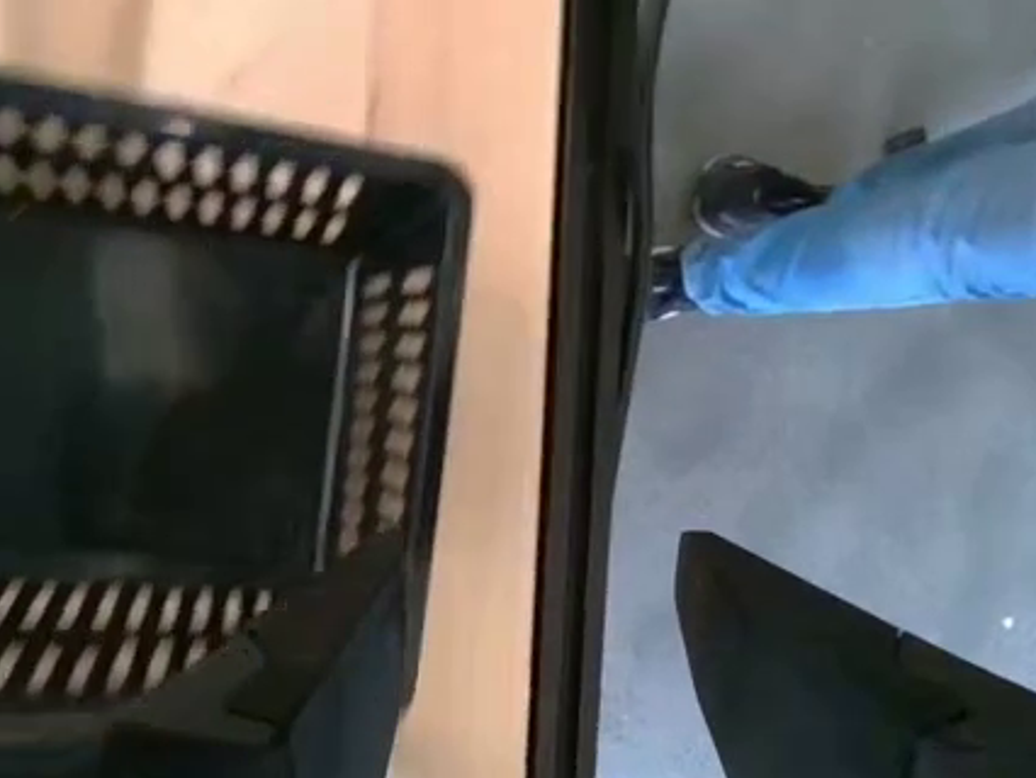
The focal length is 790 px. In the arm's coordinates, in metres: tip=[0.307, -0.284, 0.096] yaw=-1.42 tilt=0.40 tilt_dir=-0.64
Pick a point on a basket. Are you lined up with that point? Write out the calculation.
Basket: pixel (83, 307)
Spot straight below the gripper: (412, 478)
Offset right in the picture ≈ -0.078 m
Offset up in the picture ≈ 0.044 m
Picture right, in the arm's axes = (cos(yaw), sin(yaw)) = (cos(-1.42), sin(-1.42)) = (0.150, -0.989)
Picture up, in the arm's axes = (-sin(yaw), cos(yaw)) = (0.989, 0.150)
Move = offset right × picture right + offset up × picture up = -0.078 × (0.150, -0.989) + 0.044 × (0.989, 0.150) = (0.032, 0.084) m
Goal = tip + move = (0.307, -0.284) + (0.032, 0.084) = (0.339, -0.200) m
Length of the move = √(0.032² + 0.084²) = 0.090 m
Lined up (within 0.02 m)? 0.090 ≥ 0.02, so no
